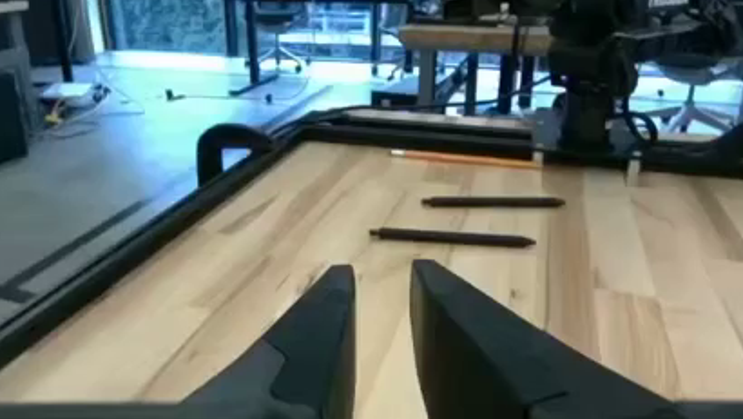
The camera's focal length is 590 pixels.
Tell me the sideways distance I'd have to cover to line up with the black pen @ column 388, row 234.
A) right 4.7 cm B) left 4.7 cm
A
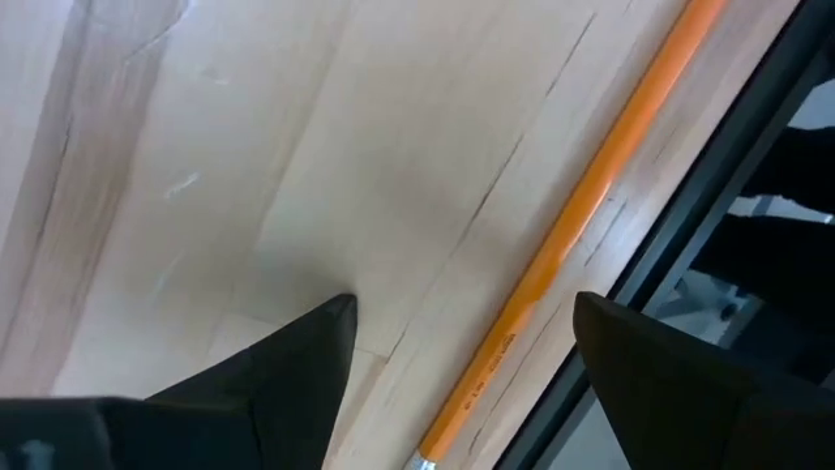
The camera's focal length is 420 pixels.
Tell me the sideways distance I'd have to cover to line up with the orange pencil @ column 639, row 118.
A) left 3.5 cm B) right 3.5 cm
B
